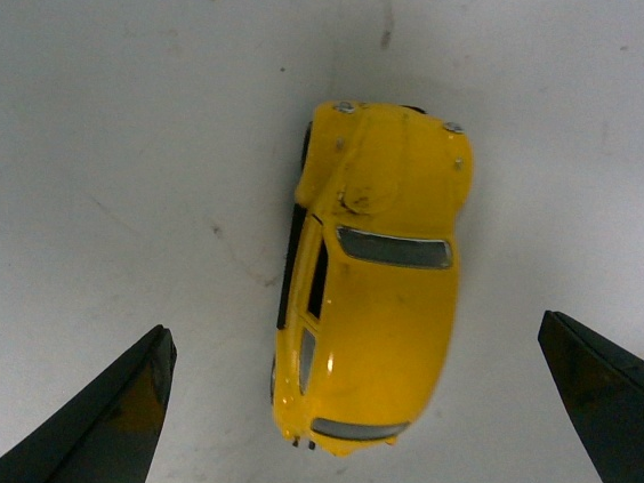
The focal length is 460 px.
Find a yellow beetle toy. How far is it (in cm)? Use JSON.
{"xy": [375, 279], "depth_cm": 10.2}
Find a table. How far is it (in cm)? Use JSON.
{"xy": [107, 119], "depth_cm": 12.9}
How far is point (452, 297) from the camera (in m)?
0.11
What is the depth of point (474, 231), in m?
0.15
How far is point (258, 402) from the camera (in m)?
0.14
